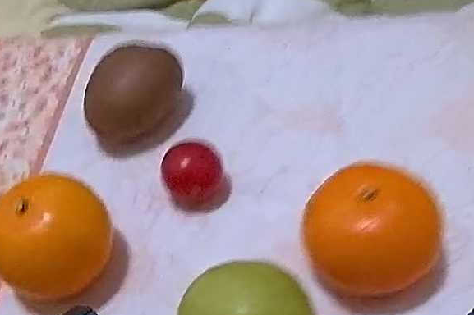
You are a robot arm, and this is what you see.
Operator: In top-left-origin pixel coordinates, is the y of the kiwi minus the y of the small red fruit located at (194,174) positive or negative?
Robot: negative
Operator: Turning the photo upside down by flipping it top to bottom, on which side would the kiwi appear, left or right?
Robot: left
